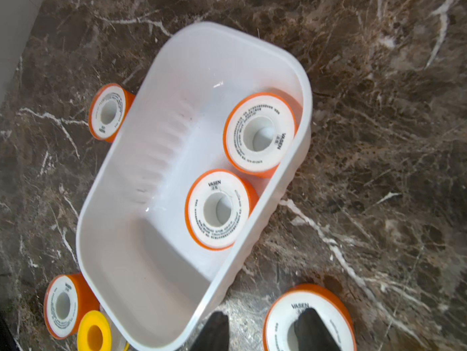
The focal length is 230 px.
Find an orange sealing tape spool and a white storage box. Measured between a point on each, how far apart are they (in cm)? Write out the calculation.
Orange sealing tape spool: pixel (113, 99), depth ~ 29.5 cm
White storage box: pixel (158, 281), depth ~ 25.0 cm
Offset across the image ~ 22.0 cm
Depth offset = 29.5 - 25.0 = 4.5 cm
Straight-line distance = sqrt(offset across the image**2 + depth offset**2) = sqrt(22.0**2 + 4.5**2) = 22.5 cm
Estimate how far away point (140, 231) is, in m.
0.27
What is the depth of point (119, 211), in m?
0.24
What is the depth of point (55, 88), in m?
0.39
